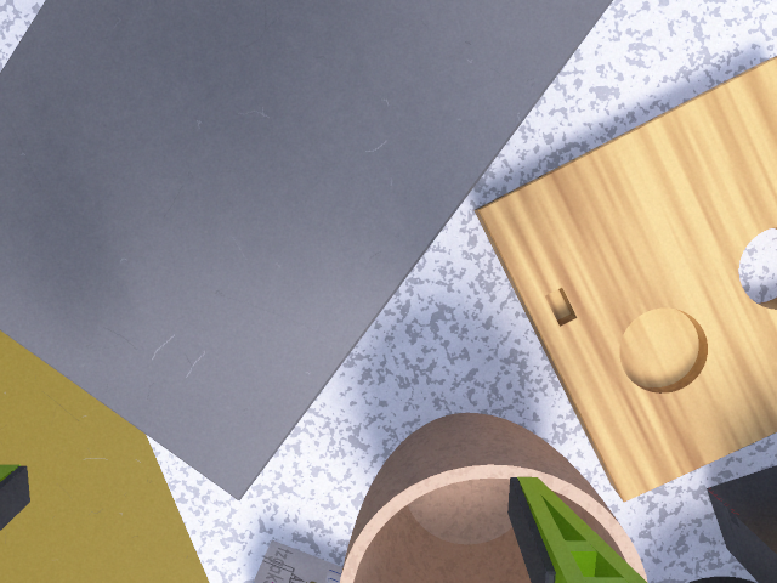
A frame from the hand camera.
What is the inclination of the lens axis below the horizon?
approx. 83 degrees
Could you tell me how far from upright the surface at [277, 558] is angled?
approx. 0 degrees
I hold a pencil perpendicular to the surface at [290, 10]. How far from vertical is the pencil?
approx. 0 degrees
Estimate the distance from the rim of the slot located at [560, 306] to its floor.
approx. 0.01 m
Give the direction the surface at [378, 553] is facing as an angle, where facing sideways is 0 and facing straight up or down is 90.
approx. 9 degrees
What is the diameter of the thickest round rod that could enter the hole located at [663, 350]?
approx. 0.03 m
